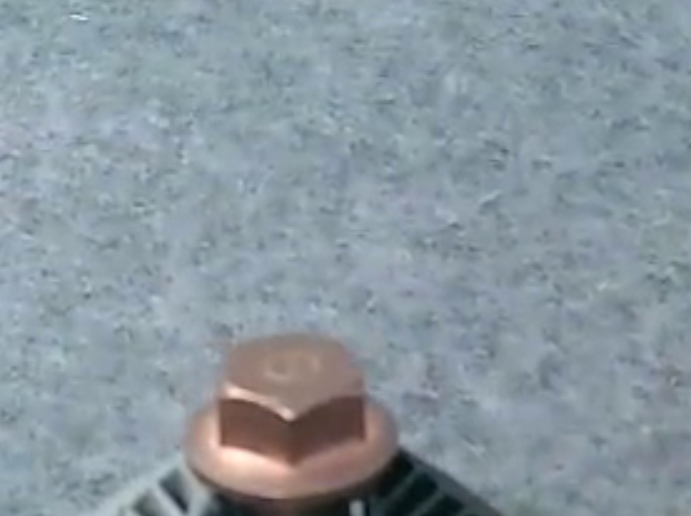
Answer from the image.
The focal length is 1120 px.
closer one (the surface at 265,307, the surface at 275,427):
The surface at 275,427.
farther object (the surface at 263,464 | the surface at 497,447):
The surface at 497,447.
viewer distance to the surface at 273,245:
27.9 cm.
